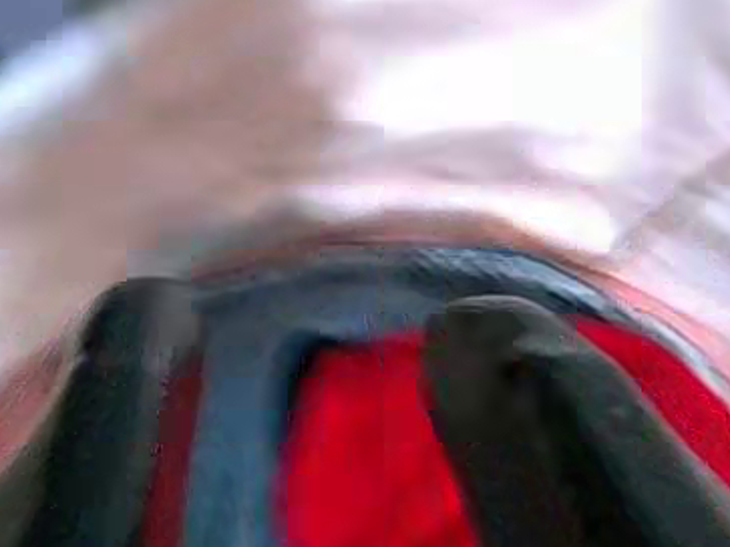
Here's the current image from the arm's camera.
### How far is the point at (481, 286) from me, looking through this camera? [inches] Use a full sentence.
The point at (481, 286) lies at roughly 10.9 in from the camera.

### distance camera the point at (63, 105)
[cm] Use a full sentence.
The distance from the camera to the point at (63, 105) is 17.7 cm.

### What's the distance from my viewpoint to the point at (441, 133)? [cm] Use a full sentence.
Seen from the camera, the point at (441, 133) lies at a depth of 24.2 cm.

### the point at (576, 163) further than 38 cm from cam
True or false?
False.

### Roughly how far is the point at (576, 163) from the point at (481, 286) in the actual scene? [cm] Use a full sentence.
The distance from the point at (576, 163) to the point at (481, 286) is 4.9 cm.

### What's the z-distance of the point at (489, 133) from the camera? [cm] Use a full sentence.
Along the camera's viewing axis, the point at (489, 133) is 24.9 cm out.

